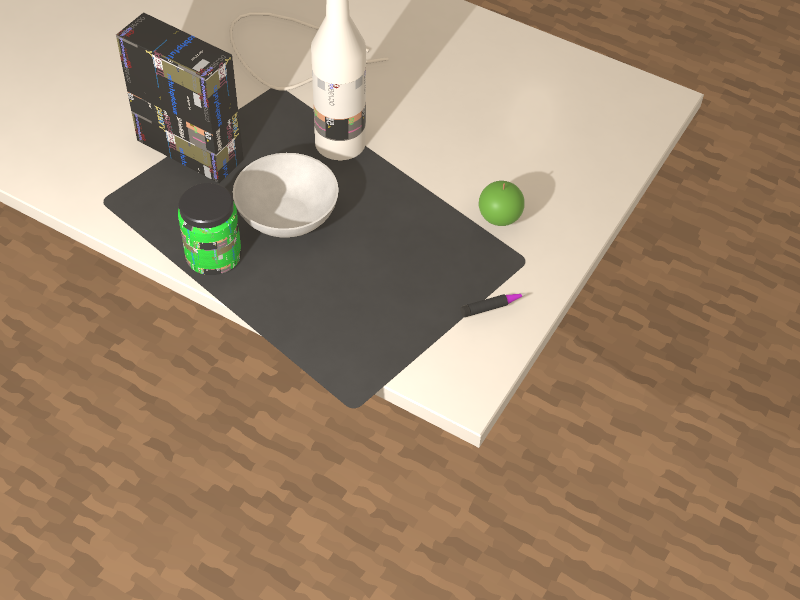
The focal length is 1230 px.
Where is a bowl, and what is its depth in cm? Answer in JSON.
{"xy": [285, 194], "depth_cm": 177.0}
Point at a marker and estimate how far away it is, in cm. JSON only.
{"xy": [489, 304], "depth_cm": 164.3}
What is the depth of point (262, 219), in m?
1.74
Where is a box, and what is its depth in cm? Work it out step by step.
Position in the image: (181, 96)
Edge pixels: (170, 25), (199, 172)
Size in pixels = √((199 - 170)² + (172 - 25)²) = 150 px
Physical size ≈ 21.9 cm
Distance from the camera = focal length × physical size / size in pixels = 1230 × 21.9 / 150 = 179.6 cm
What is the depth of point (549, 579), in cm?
241.1
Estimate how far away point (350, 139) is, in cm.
179.2
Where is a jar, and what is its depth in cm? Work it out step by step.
Position in the image: (209, 229)
Edge pixels: (203, 183), (215, 274)
Size in pixels = √((215 - 203)² + (274 - 183)²) = 92 px
Physical size ≈ 12.6 cm
Distance from the camera = focal length × physical size / size in pixels = 1230 × 12.6 / 92 = 168.5 cm
